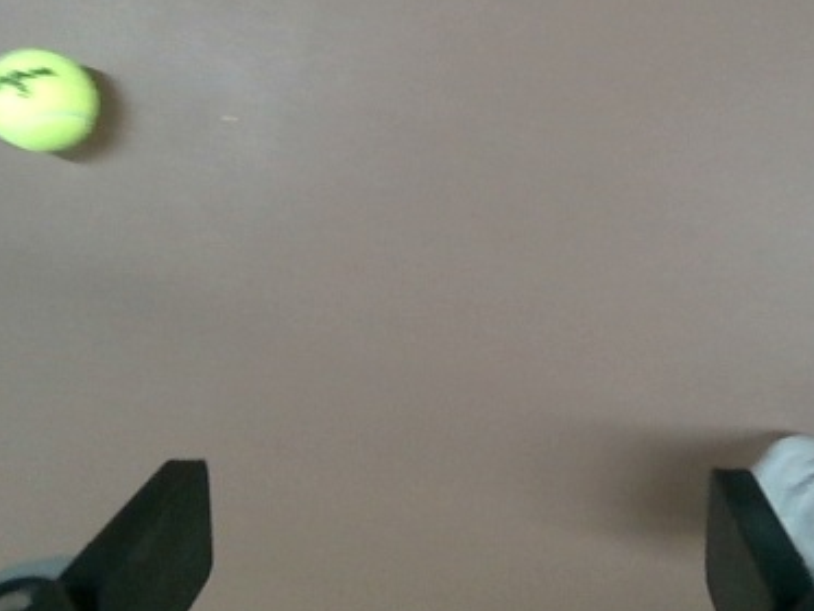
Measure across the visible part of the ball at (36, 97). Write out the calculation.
True size ≈ 6.7 cm
Edges: (20, 147), (52, 52)
Size in the image = √((52 - 20)² + (147 - 52)²) = 100 px
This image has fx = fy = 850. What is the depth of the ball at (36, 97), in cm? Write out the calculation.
Distance = focal length · true size / size in the image = 850 · 6.7 / 100 = 57.0 cm
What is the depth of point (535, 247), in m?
0.605
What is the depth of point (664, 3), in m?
0.608
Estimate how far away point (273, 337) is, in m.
0.604
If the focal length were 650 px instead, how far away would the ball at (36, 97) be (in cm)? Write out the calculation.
Distance = focal length · true size / size in the image = 650 · 6.7 / 100 = 43.5 cm
